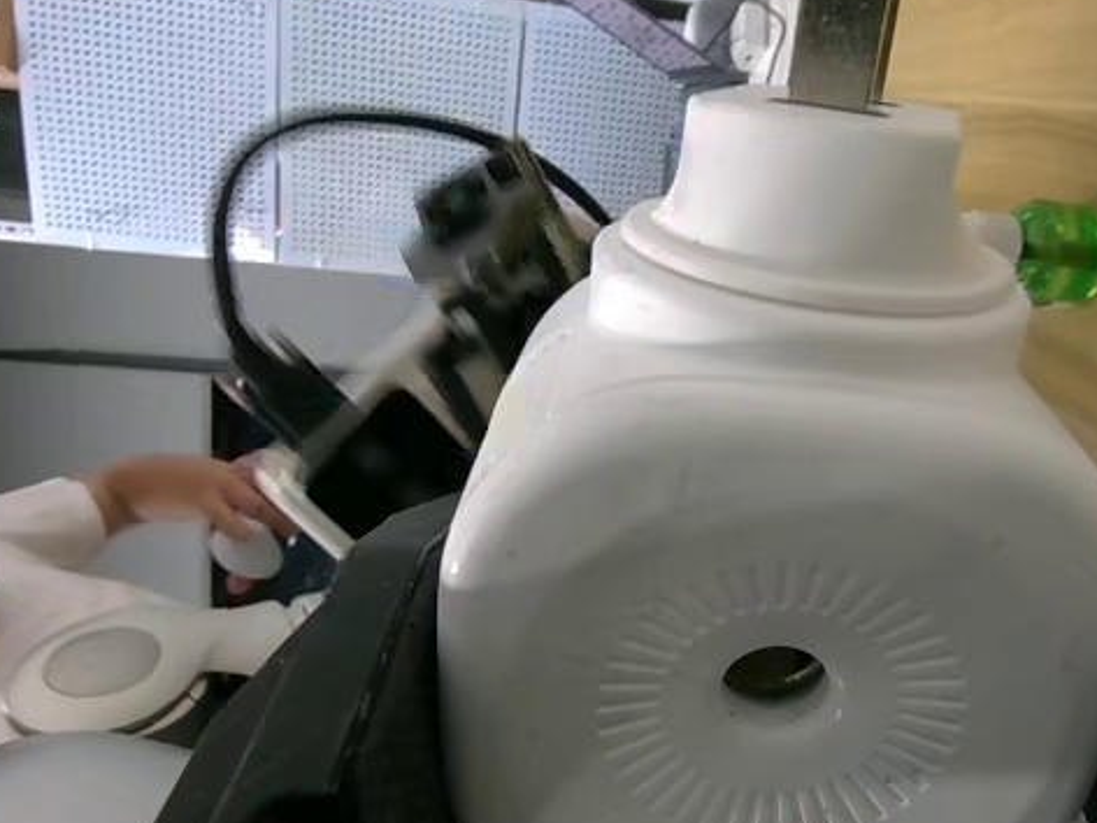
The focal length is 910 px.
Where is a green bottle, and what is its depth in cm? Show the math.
Position in the image: (1063, 235)
Edge pixels: (1062, 204), (1066, 304)
Size in pixels = √((1066 − 1062)² + (304 − 204)²) = 100 px
Actual size ≈ 4.2 cm
Depth = focal length × actual size / size in pixels = 910 × 4.2 / 100 = 38.2 cm
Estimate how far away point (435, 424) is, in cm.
23.6
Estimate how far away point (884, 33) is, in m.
0.07
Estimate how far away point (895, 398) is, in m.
0.07
